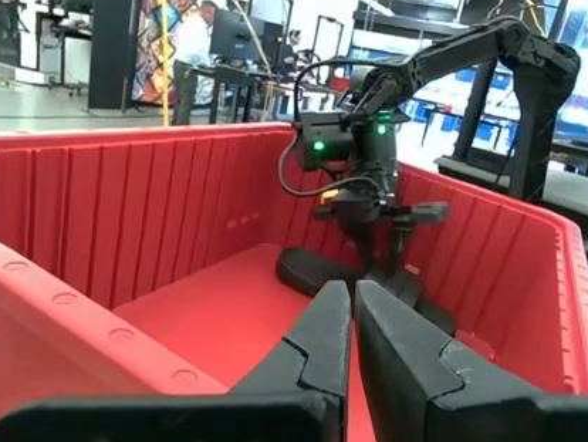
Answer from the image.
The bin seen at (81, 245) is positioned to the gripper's left.
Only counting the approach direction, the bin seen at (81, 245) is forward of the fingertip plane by 11.3 inches.
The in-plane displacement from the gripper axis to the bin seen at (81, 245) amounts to 8.6 inches left and 4.5 inches down.
